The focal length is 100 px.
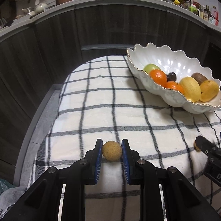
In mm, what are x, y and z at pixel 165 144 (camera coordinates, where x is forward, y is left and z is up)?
(150, -91, -55)

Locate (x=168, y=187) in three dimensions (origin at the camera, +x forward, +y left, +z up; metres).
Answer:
(0.046, -0.038, -0.049)

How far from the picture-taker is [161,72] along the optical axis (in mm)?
179

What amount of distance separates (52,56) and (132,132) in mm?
899

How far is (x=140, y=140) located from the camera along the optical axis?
0.158m

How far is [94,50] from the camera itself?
67.7 cm

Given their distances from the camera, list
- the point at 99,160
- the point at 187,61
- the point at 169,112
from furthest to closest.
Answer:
the point at 187,61, the point at 169,112, the point at 99,160

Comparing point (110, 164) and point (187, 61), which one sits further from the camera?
point (187, 61)

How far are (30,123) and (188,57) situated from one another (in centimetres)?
104.5

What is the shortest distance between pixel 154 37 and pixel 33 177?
0.868m

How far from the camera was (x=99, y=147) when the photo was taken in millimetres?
99

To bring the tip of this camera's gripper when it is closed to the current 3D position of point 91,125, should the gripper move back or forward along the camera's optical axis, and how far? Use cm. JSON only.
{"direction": "forward", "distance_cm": 4.9}

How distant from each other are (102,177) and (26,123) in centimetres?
80.1

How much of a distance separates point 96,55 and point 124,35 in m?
0.255

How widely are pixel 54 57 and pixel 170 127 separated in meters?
0.927

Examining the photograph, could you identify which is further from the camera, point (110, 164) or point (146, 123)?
point (146, 123)

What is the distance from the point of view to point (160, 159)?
0.135 m

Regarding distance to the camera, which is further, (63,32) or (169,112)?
(63,32)

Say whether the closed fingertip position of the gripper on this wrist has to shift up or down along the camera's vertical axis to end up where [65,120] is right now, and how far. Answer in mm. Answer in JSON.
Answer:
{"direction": "up", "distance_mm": 23}

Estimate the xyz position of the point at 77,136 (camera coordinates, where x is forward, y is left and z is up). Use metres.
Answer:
(0.166, 0.055, -0.042)

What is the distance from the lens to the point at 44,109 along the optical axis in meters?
0.853

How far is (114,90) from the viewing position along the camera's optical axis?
0.234m

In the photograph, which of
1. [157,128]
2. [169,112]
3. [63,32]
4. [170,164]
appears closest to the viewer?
[170,164]

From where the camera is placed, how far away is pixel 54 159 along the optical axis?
5.42 inches

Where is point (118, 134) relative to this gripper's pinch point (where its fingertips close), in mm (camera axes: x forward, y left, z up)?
(37, -11, 2)

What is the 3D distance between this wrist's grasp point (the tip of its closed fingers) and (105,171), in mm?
45

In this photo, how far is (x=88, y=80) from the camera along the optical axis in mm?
267
